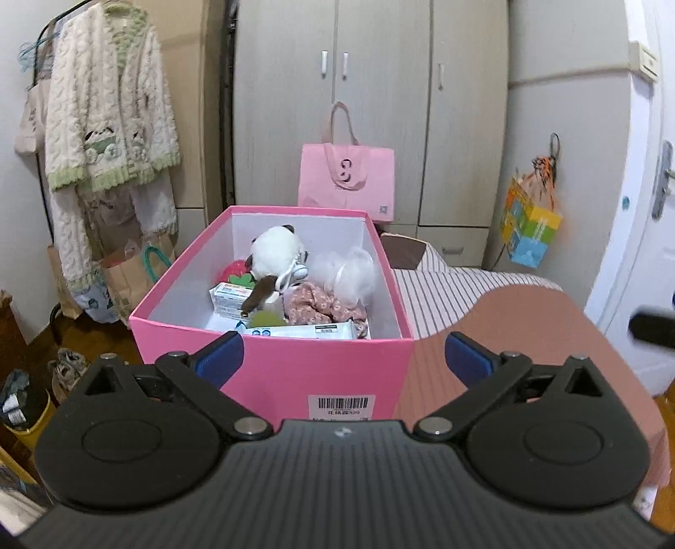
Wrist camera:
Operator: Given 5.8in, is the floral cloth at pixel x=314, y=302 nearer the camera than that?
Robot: no
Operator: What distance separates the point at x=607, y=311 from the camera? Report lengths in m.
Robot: approximately 0.653m
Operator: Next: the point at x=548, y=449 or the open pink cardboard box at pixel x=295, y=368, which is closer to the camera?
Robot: the point at x=548, y=449
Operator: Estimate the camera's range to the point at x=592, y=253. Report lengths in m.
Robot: approximately 0.640m
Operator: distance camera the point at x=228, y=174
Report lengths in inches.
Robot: approximately 43.3in
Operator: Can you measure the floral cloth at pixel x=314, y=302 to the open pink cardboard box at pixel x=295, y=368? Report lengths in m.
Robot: approximately 0.141m
